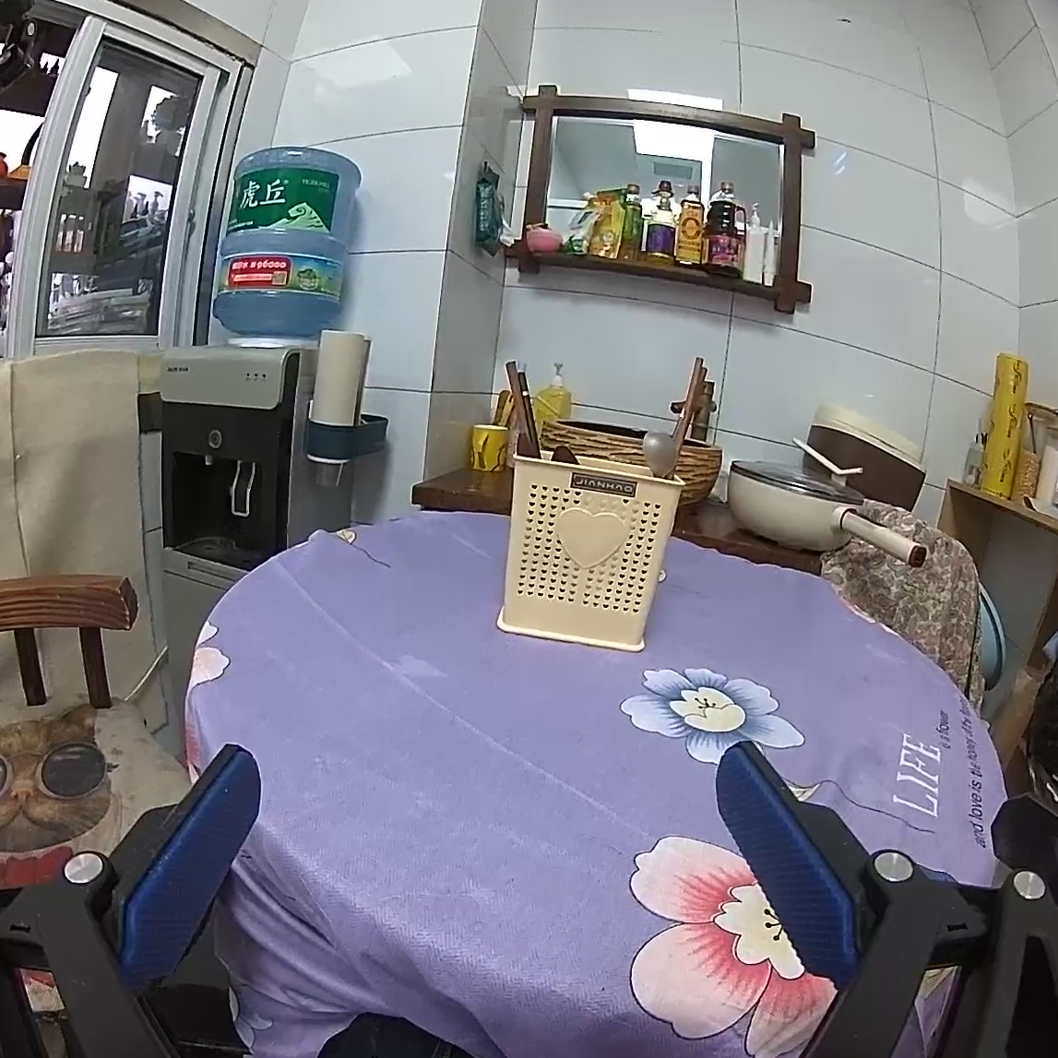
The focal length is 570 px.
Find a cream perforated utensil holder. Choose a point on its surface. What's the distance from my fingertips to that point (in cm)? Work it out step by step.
Where the fingertips would meet: pixel (485, 731), depth ≈ 13.1 cm
Cream perforated utensil holder: pixel (590, 523), depth ≈ 45.7 cm
Forward = object depth − fingertip depth = 45.7 − 13.1 = 32.6 cm
Right of the fingertips ≈ 8.6 cm
Down from the fingertips ≈ -8.4 cm
Straight-line distance = √(forward² + right² + down²) = √(32.6² + 8.6² + (-8.4)²) = 34.7 cm
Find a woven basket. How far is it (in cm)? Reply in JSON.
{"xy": [590, 439], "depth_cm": 101.4}
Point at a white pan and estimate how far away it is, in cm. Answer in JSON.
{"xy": [801, 510], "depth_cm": 88.4}
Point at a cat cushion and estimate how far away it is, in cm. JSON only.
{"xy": [22, 789], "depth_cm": 33.1}
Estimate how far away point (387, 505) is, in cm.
119.8
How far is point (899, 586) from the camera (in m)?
0.83
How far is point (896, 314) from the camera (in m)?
1.06
